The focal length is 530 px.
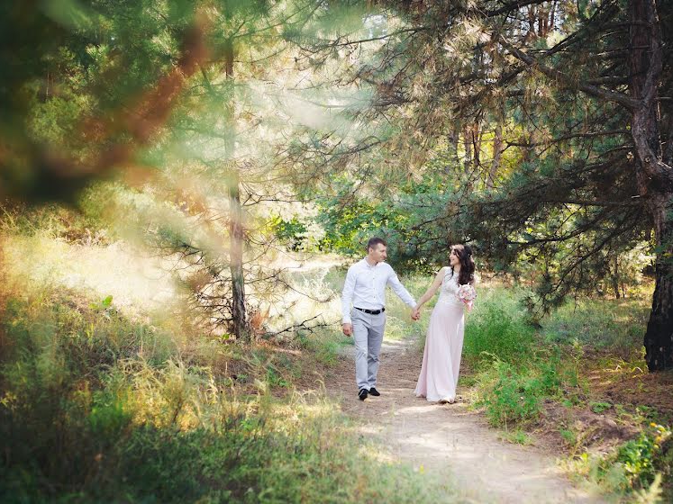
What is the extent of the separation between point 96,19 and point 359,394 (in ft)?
17.4

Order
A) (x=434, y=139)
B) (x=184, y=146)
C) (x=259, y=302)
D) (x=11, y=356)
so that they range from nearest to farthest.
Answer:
(x=11, y=356)
(x=184, y=146)
(x=434, y=139)
(x=259, y=302)

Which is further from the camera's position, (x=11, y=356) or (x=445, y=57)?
(x=445, y=57)

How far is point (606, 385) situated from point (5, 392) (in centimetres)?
690

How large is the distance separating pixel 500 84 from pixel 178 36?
4203mm

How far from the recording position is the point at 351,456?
4.41m

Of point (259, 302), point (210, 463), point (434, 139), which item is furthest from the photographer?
point (259, 302)

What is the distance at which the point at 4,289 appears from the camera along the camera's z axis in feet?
22.0

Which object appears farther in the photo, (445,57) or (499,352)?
(499,352)

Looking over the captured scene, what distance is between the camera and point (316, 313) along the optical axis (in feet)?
41.5

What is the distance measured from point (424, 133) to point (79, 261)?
6738mm

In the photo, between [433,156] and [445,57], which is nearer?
[445,57]

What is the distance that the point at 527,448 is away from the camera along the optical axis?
528 centimetres

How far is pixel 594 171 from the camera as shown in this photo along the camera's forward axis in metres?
8.65

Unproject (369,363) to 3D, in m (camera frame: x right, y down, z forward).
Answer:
(0.48, 1.58, 7.47)

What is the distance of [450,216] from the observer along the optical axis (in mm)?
8618

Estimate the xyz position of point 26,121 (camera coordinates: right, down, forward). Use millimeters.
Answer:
(-2077, -875, 3648)

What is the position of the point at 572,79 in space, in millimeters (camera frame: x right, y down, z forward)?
(3057, -2234, 6707)

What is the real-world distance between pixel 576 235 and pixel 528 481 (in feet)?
18.3

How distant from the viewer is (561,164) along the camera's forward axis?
8.65m

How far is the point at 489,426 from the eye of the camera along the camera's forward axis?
6104 mm

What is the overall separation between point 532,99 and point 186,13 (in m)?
4.48

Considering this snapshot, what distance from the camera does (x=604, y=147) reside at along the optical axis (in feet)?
29.0
